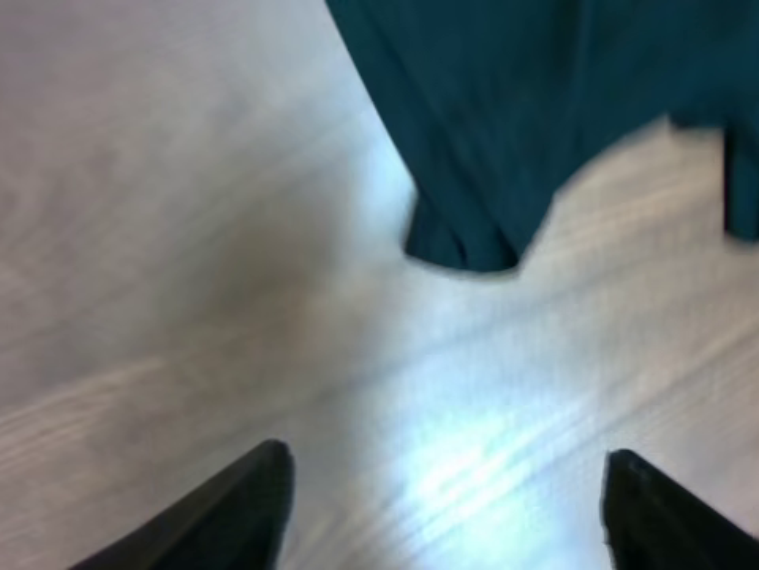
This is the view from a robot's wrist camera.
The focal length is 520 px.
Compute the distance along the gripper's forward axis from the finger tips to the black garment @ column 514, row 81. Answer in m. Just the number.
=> 0.28
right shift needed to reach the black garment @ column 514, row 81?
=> yes
